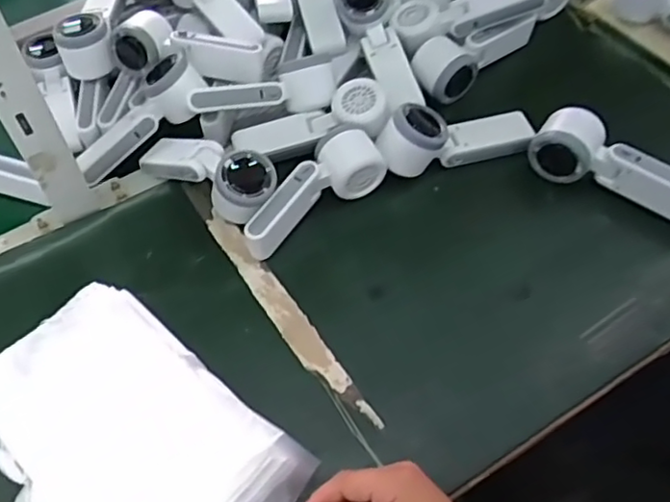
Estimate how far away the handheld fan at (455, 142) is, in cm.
64.2
